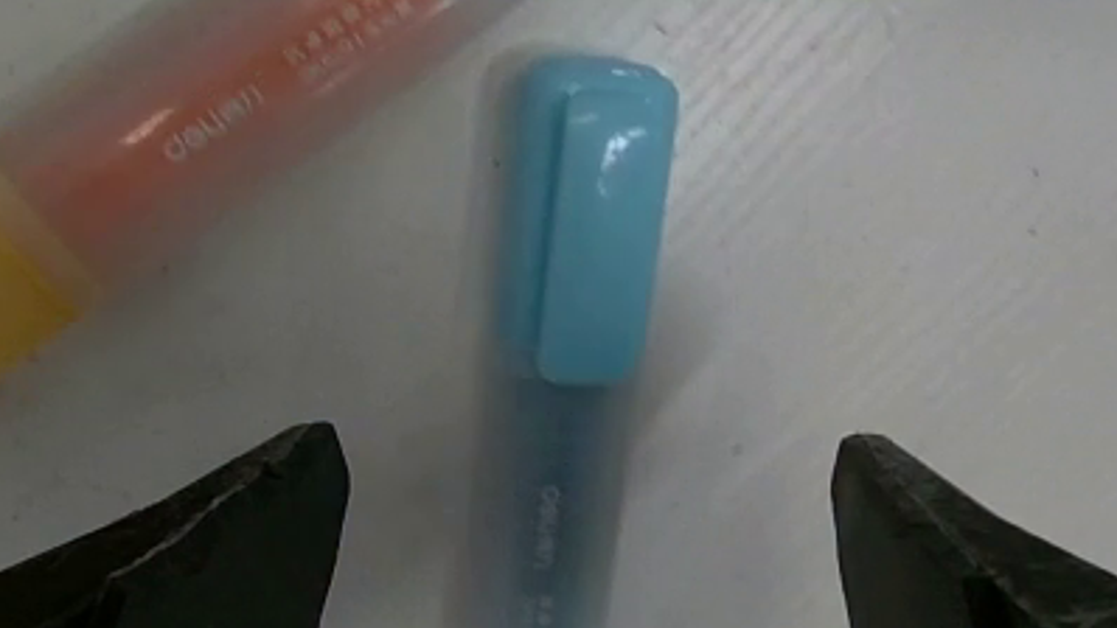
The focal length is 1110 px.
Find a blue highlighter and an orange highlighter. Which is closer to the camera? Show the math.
Blue highlighter: at (562, 407), depth ~ 16.2 cm
Orange highlighter: at (141, 155), depth ~ 13.5 cm
Compare the depths: 13.5 < 16.2
Answer: orange highlighter
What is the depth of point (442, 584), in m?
0.181
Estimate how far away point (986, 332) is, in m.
0.197
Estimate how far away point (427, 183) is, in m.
0.161
